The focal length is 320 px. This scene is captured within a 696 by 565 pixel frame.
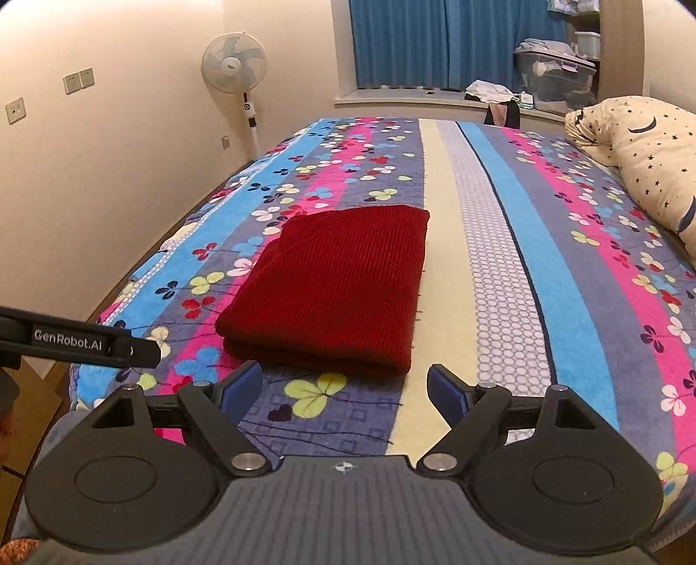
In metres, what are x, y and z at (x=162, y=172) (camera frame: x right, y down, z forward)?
(-1.007, -0.655, 1.516)

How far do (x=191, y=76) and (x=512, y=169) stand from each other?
73.76 inches

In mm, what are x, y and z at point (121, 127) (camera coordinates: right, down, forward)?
(-1084, -799, 1162)

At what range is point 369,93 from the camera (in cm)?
216.4

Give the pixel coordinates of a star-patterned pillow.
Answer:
(644, 161)

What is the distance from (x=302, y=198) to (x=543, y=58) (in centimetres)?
203.6

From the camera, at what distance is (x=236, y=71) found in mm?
1603

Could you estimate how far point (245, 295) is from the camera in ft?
1.367

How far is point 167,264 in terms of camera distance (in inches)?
24.61

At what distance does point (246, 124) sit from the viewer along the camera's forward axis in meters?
2.054

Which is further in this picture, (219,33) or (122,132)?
(219,33)

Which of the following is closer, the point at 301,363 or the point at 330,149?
the point at 301,363

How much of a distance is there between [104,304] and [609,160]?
7.949 ft

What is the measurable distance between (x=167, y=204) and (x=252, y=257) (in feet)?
4.433

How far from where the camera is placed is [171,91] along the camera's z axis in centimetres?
142.6

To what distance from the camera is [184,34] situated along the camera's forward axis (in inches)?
52.82

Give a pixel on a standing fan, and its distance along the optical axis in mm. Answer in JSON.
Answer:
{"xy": [237, 65], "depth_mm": 1576}

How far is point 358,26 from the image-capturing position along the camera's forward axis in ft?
6.615
